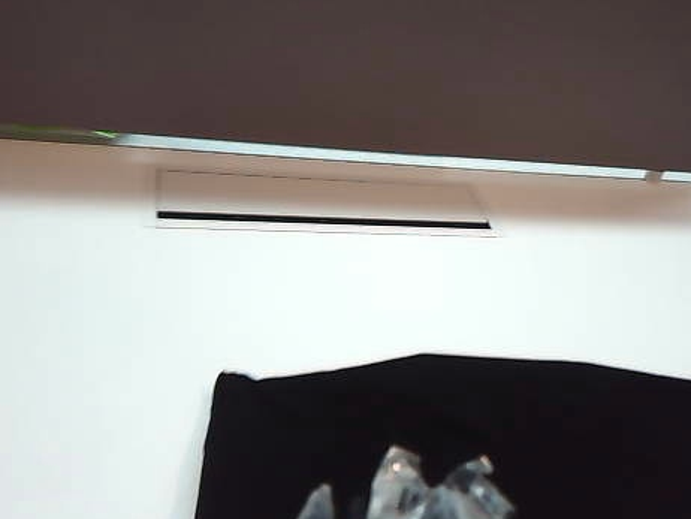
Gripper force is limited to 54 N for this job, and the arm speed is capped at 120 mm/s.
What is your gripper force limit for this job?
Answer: 54 N
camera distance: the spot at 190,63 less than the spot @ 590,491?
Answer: no
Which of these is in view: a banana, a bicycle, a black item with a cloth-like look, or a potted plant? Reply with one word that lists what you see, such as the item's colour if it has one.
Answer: Black
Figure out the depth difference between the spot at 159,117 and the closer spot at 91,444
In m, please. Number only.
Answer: 0.28
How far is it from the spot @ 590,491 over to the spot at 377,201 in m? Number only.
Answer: 0.40
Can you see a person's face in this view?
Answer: No, there isn't one.
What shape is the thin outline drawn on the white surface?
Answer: Roughly a long rectangle
